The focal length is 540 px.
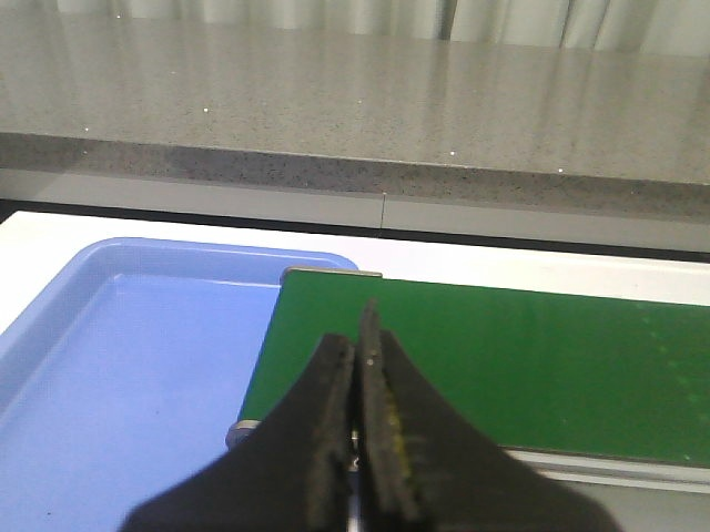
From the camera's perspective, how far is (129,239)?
52.6cm

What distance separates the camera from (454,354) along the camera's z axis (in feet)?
1.20

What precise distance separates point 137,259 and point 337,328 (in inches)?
9.66

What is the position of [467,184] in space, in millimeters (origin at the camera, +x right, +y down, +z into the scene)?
(118, -60, 574)

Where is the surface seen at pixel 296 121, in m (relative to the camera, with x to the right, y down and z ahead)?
(-0.071, -0.144, 0.651)

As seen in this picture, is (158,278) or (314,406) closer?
(314,406)

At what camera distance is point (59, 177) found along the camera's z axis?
23.86 inches

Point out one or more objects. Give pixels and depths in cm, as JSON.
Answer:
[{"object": "belt", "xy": [499, 355], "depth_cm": 36.5}, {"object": "blue tray", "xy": [133, 366], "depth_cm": 42.8}]

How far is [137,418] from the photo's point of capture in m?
0.39

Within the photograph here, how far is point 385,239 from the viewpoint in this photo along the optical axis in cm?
61.3

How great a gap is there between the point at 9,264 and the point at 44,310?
13.9cm

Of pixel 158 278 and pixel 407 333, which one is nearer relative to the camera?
pixel 407 333

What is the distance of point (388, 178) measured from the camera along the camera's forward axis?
578mm

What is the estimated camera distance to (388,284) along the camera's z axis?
42.6cm

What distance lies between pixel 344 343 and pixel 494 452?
0.04 metres

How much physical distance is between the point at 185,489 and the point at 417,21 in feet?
3.46

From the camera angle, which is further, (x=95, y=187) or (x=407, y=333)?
(x=95, y=187)

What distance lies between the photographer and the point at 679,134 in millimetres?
662
